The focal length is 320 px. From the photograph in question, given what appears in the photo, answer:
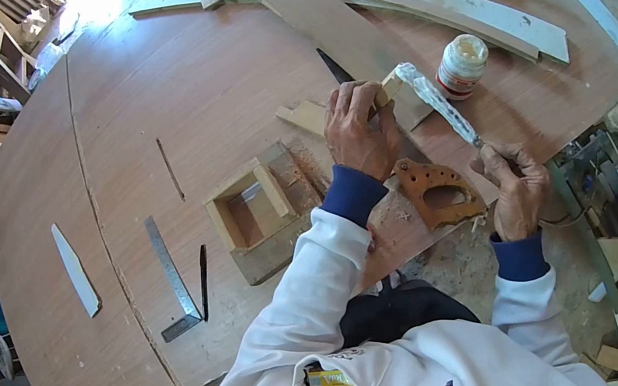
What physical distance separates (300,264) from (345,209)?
8.2 centimetres

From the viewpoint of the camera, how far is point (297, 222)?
54.7cm

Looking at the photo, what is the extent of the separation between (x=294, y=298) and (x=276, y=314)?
1.21 inches

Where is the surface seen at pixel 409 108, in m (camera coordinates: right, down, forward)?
(0.184, -0.163, 0.575)

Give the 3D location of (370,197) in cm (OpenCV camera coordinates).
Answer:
(7.2, 0.5, 37.3)

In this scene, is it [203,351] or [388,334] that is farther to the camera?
[203,351]

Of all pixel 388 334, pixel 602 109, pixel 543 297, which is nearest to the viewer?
pixel 543 297

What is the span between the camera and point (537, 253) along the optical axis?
30.0 centimetres

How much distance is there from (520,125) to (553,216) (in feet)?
3.156

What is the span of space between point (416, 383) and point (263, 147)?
504mm

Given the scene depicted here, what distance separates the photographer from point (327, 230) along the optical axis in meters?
0.353

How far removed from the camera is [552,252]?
1177mm

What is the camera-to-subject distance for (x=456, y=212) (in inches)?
19.95

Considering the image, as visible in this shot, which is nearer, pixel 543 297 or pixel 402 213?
pixel 543 297

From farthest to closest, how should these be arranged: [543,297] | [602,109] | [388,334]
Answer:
[602,109]
[388,334]
[543,297]

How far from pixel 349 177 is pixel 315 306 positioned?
0.484 feet

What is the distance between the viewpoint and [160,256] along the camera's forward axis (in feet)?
2.094

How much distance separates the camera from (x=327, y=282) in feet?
1.143

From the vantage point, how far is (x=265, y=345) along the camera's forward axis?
0.331 meters

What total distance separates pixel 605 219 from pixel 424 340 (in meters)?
1.577

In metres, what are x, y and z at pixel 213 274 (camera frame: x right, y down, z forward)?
(-0.191, 0.156, 0.605)

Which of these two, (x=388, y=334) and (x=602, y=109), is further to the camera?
(x=602, y=109)

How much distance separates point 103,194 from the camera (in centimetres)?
71.2
